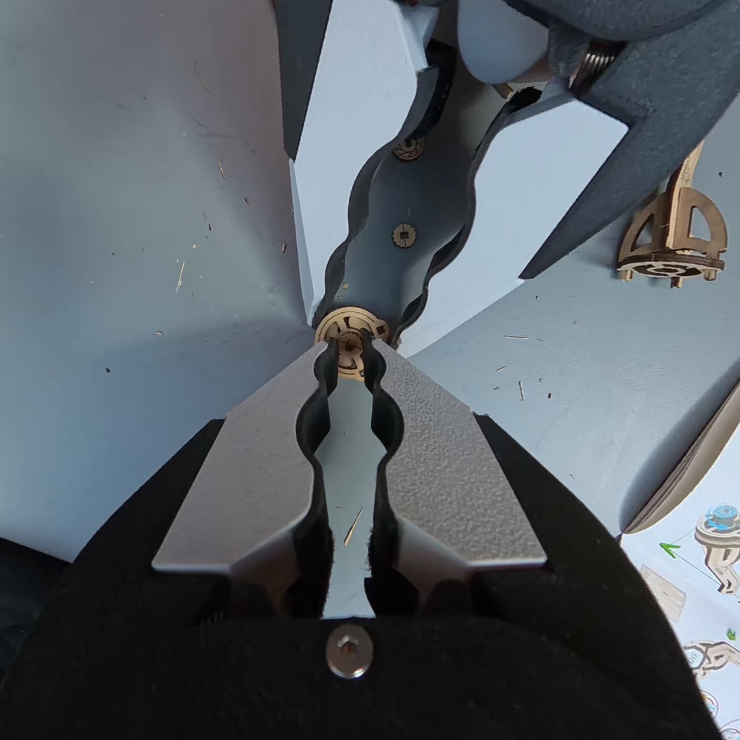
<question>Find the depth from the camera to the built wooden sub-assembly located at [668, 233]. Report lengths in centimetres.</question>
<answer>14.8</answer>
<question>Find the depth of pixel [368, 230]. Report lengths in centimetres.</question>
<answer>16.3</answer>
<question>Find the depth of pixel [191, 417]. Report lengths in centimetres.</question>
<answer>16.4</answer>
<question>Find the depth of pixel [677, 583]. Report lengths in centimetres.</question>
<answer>17.3</answer>
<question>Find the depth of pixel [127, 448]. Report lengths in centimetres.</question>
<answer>16.4</answer>
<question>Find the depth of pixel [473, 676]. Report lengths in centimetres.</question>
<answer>4.8</answer>
